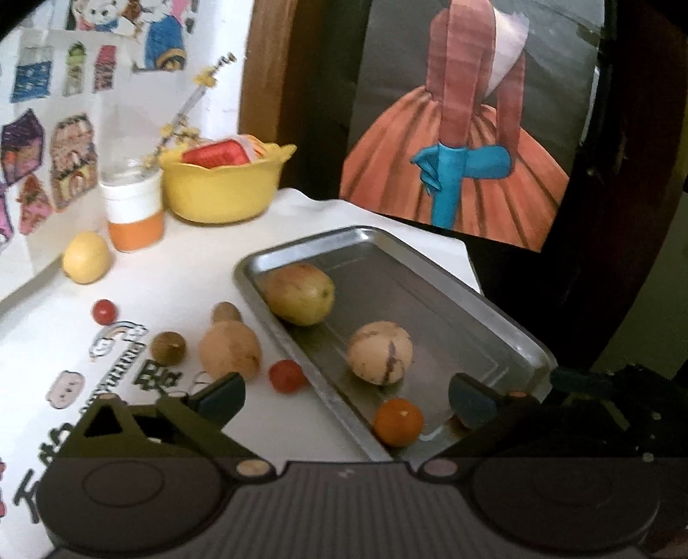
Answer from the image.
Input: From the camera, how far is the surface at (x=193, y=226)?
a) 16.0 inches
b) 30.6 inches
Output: a
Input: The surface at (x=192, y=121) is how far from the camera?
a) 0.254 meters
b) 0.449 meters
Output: b
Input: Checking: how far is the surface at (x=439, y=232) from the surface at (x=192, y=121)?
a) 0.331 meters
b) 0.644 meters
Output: b
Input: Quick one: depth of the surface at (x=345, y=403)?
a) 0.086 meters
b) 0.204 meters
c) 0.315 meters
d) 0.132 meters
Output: b
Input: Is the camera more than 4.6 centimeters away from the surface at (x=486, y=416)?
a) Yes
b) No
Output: a
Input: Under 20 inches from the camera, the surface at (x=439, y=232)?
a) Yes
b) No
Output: b
